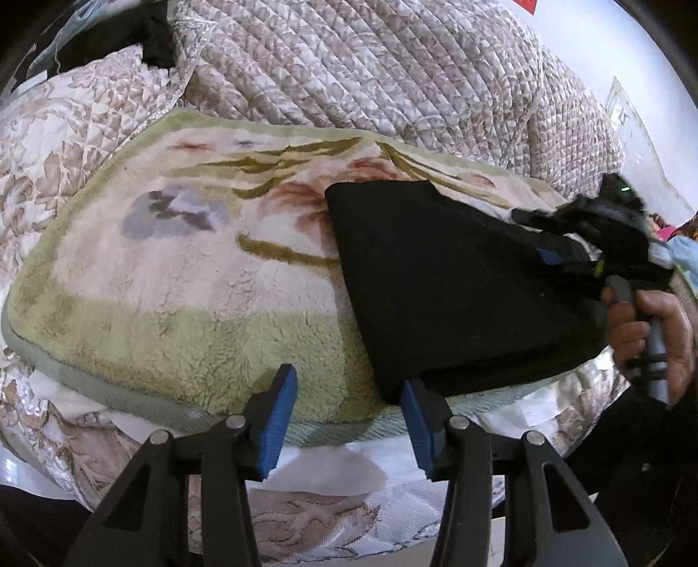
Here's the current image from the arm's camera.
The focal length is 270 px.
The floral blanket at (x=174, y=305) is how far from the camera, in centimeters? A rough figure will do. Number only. 13
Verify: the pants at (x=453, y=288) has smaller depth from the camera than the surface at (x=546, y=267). Yes
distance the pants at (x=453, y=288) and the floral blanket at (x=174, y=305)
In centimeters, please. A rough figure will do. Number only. 17
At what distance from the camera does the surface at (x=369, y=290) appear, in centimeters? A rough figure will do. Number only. 15
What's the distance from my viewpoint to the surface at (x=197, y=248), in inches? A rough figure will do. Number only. 6
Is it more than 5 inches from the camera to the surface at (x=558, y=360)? Yes
